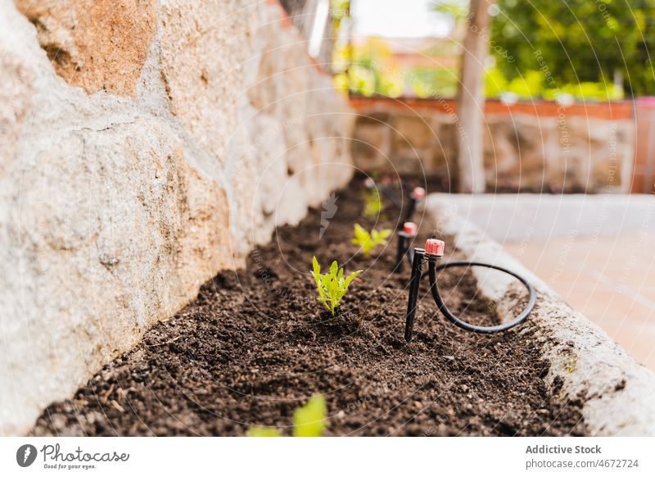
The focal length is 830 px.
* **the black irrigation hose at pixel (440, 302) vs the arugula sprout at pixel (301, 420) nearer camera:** the arugula sprout
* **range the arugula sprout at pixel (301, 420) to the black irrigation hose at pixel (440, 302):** 0.229 meters
